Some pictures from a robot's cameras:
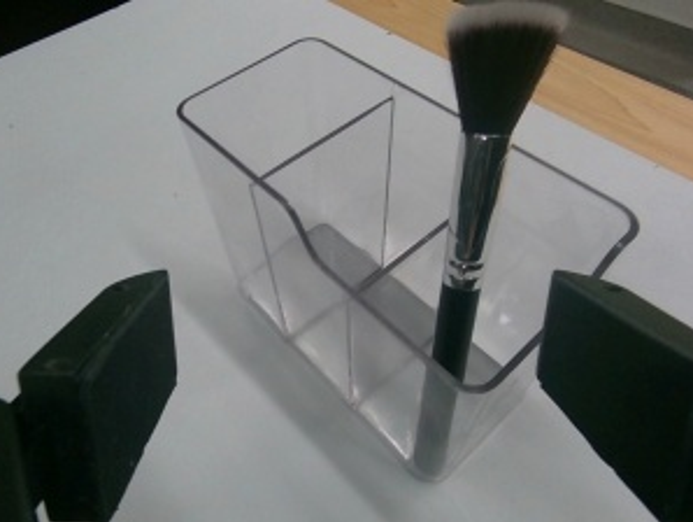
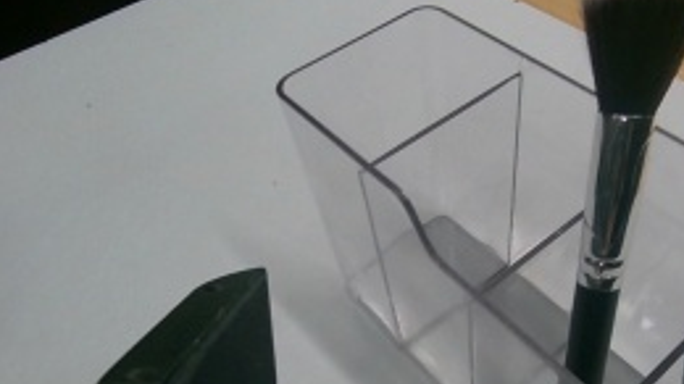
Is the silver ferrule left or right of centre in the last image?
Right

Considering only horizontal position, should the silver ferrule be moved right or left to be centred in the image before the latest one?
Left

